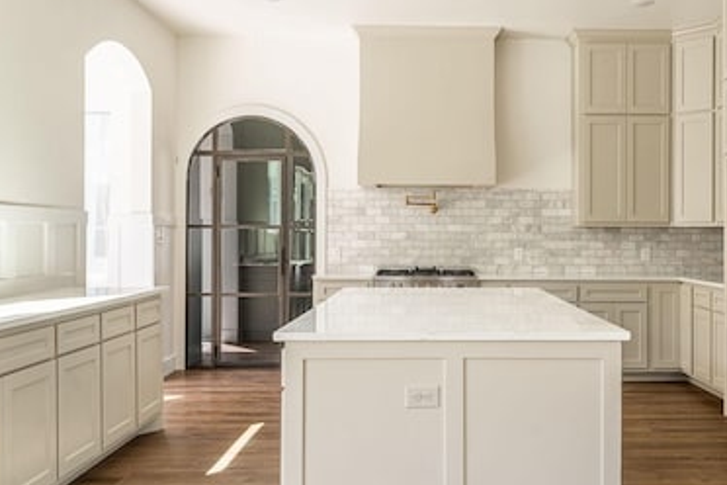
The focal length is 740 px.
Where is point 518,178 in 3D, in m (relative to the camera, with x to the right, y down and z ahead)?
(1.43, -0.58, 6.62)

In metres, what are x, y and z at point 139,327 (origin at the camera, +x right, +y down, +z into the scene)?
(-1.29, 0.49, 4.51)

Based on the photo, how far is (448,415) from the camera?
8.55 ft

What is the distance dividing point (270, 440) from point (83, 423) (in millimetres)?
1144

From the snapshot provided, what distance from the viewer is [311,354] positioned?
264cm

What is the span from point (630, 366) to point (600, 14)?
9.64ft

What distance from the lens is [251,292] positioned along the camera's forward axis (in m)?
7.04

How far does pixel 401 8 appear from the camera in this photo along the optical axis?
577cm

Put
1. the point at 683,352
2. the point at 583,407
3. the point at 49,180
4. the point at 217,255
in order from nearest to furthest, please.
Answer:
the point at 583,407 → the point at 49,180 → the point at 683,352 → the point at 217,255

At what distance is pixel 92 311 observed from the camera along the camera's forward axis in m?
3.87

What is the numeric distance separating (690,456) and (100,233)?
16.9 ft

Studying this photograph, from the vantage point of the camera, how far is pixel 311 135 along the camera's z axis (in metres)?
6.81

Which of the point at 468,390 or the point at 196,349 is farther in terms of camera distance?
the point at 196,349

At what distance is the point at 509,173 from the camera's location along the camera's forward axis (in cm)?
663

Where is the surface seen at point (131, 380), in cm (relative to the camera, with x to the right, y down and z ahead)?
(-129, 78, 441)

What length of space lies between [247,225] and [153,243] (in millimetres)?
903

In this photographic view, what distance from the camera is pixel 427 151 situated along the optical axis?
6.29 metres

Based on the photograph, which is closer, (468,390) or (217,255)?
(468,390)

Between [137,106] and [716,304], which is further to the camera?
[137,106]

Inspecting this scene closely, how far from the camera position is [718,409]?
509cm

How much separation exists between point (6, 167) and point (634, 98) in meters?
4.75

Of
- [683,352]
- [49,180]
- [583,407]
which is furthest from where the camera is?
[683,352]

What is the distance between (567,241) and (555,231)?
14cm
